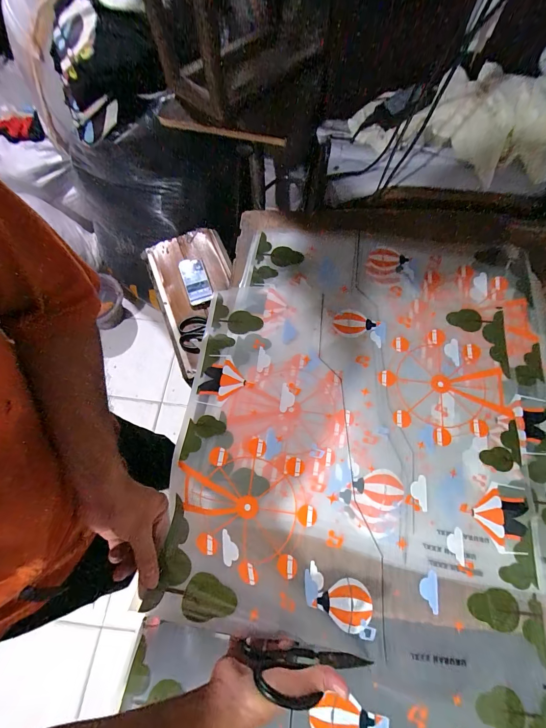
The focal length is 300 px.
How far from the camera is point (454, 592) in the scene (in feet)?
1.496

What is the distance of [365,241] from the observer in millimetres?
681

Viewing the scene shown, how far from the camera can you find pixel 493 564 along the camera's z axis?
1.532 ft

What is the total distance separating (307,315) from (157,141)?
862 mm

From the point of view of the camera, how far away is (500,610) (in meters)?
0.447

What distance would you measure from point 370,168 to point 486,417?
62.3 cm

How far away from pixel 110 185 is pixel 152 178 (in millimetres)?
179

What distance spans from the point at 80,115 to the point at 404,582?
4.724 feet

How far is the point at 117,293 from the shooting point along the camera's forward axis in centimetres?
142.7

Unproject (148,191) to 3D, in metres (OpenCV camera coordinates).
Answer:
(-0.447, -0.617, 1.081)

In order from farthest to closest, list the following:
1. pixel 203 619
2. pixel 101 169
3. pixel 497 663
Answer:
pixel 101 169 → pixel 497 663 → pixel 203 619

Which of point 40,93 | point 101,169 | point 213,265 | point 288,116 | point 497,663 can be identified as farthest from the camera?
point 40,93

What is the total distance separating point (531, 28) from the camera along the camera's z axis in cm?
58.0

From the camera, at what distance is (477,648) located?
1.411 ft

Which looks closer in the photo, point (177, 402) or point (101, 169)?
point (101, 169)

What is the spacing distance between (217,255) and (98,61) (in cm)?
63.4

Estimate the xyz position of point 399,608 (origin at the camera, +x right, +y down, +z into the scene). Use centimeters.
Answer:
(18.8, 36.3, 44.8)

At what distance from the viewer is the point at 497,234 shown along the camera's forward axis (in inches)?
26.43

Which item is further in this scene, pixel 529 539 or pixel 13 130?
pixel 13 130

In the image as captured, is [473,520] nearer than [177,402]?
Yes

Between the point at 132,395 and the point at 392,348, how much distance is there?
3.784 ft

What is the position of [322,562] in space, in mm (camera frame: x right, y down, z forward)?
(77, 309, 470)

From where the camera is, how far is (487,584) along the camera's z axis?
459 millimetres
